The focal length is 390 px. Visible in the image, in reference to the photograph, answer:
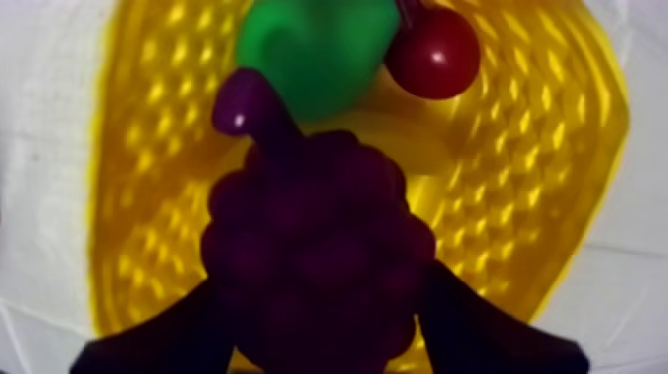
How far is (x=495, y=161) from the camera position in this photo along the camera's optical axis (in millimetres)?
185

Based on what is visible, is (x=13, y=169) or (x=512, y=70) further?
(x=13, y=169)

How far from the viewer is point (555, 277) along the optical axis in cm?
14.1

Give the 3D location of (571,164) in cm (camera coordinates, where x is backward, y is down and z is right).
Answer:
(-14.3, -1.0, 9.5)

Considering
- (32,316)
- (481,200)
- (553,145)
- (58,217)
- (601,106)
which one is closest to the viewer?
(601,106)

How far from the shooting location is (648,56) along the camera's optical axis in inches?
7.99

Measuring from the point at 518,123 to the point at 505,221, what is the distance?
0.048m

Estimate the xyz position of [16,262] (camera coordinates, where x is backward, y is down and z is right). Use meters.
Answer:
(-0.222, 0.059, -0.262)

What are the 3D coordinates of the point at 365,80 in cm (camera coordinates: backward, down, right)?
(-15.6, -4.5, 0.8)

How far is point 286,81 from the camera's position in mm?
147

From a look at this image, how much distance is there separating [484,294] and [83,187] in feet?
0.798

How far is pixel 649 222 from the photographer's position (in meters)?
0.260

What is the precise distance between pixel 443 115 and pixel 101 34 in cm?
19.8

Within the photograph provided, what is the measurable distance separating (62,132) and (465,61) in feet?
0.763

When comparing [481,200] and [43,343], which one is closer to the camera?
[481,200]

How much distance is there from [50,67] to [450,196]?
0.253 m

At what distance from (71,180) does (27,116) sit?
0.054 m

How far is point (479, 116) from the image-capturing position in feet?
0.644

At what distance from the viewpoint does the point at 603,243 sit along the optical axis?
0.857 ft

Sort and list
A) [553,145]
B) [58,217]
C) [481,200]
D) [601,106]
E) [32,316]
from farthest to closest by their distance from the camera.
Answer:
1. [32,316]
2. [58,217]
3. [481,200]
4. [553,145]
5. [601,106]

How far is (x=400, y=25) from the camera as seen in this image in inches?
6.24

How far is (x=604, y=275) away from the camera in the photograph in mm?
276
